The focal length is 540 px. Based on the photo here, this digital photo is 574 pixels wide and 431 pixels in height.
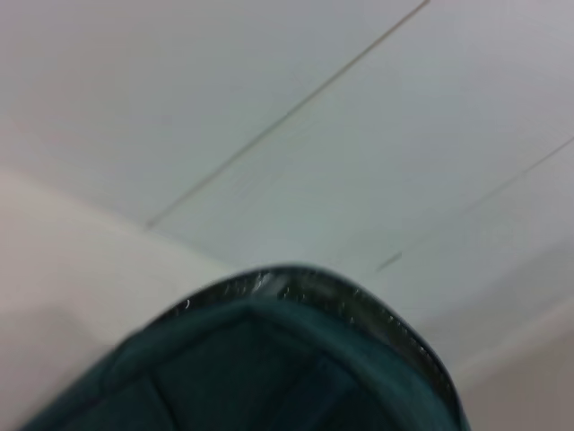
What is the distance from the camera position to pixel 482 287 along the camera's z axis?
100.5cm

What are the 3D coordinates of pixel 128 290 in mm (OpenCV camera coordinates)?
(-125, 60, 451)

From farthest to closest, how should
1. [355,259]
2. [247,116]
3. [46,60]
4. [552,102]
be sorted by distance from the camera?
[355,259]
[552,102]
[247,116]
[46,60]

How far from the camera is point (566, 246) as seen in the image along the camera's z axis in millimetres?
977

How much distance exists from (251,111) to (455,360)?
998mm

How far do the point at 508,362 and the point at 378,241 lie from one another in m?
0.87

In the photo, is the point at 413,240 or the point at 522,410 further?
the point at 522,410

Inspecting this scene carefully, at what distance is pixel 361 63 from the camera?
473 mm

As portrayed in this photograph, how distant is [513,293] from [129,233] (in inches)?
32.88

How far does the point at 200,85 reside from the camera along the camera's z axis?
42.7 cm

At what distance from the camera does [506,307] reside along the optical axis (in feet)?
3.71

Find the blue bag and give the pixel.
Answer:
(270,368)

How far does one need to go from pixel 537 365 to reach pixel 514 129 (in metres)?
0.96

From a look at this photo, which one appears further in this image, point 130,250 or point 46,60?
point 130,250

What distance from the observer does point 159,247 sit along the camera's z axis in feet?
1.79

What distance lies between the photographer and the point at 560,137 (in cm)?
68.7

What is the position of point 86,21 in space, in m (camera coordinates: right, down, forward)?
(-0.126, -0.127, 0.356)

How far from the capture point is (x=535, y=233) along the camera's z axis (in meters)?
0.89
